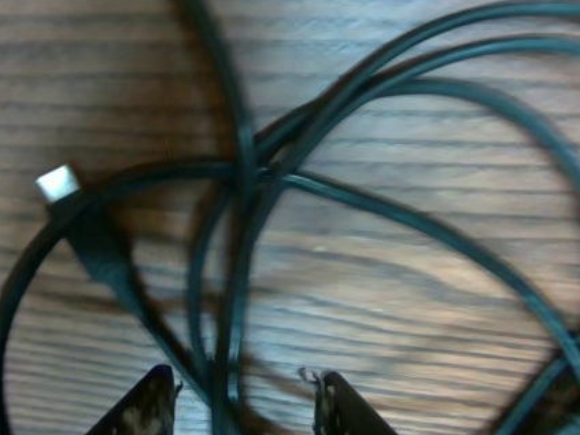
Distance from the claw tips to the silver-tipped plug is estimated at 6.8 cm.
